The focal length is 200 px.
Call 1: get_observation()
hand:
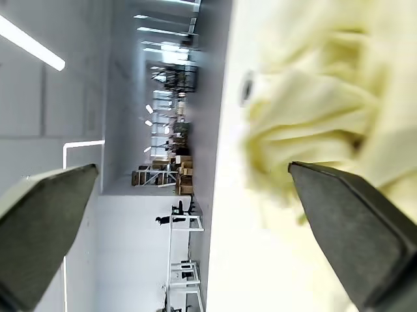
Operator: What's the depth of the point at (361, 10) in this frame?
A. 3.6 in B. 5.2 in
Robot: B
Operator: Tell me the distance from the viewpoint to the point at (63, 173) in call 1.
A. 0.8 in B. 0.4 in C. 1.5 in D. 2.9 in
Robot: D
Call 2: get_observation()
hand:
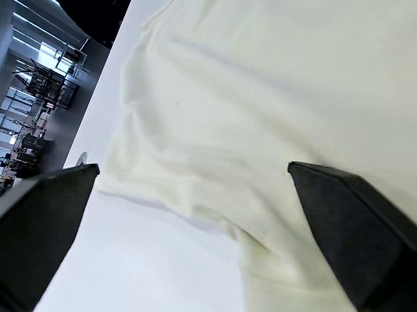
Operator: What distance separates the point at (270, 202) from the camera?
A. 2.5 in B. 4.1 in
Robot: B
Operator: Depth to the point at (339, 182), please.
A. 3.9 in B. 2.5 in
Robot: B
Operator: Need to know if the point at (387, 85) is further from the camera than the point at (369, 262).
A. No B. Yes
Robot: B
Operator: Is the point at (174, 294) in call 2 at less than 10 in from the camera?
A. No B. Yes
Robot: B
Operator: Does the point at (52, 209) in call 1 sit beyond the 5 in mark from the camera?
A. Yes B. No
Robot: B
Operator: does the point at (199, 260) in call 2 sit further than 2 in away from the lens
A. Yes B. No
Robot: A
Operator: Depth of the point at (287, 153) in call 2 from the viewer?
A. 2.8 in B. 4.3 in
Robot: B
